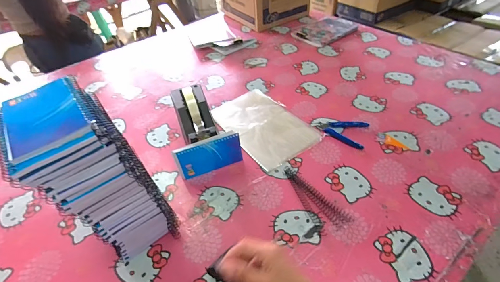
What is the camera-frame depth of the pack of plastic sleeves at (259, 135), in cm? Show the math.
Opposite edges: (211, 111), (322, 138)
Actual size across the line of sight ≈ 28.9 cm
Size in the image = √((322 − 211)² + (138 − 111)²) = 114 px
Focal length ≈ 270 px
Distance = focal length × actual size ÷ size in the image = 270 × 28.9 ÷ 114 = 68.4 cm
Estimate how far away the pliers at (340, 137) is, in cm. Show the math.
Opposite edges: (314, 126), (369, 124)
Actual size across the line of sight ≈ 13.2 cm
Size in the image = √((369 − 314)² + (126 − 124)²) = 55 px
Distance = focal length × actual size ÷ size in the image = 270 × 13.2 ÷ 55 = 64.8 cm
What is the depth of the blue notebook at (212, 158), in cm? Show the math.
Opposite edges: (177, 165), (240, 143)
Actual size across the line of sight ≈ 13.9 cm
Size in the image = √((240 − 177)² + (165 − 143)²) = 67 px
Distance = focal length × actual size ÷ size in the image = 270 × 13.9 ÷ 67 = 56.0 cm
